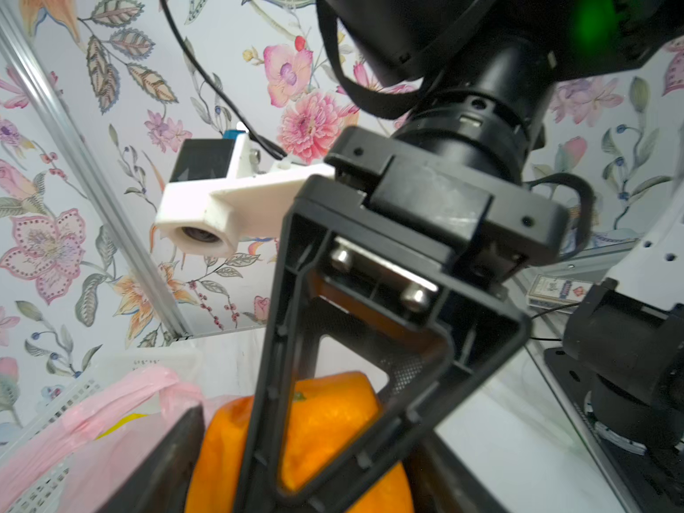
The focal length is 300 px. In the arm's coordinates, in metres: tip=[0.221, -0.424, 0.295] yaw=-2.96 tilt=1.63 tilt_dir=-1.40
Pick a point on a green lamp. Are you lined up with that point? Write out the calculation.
Green lamp: pixel (592, 23)
Where the gripper would land if lowered straight down: (302, 426)
Offset right in the image ≈ 0.133 m
Offset up in the image ≈ 0.059 m
Image right, in the arm's axes = (cos(yaw), sin(yaw)) = (cos(-2.96), sin(-2.96)) = (-0.984, -0.181)
Image up, in the arm's axes = (-sin(yaw), cos(yaw)) = (0.181, -0.984)
Move = offset right × image right + offset up × image up = 0.133 × (-0.984, -0.181) + 0.059 × (0.181, -0.984) = (-0.120, -0.082) m
Target = tip + move = (0.221, -0.424) + (-0.120, -0.082) = (0.101, -0.506) m
Distance to move = √((-0.120)² + (-0.082)²) = 0.145 m
Lined up (within 0.02 m)? 0.145 ≥ 0.02, so no
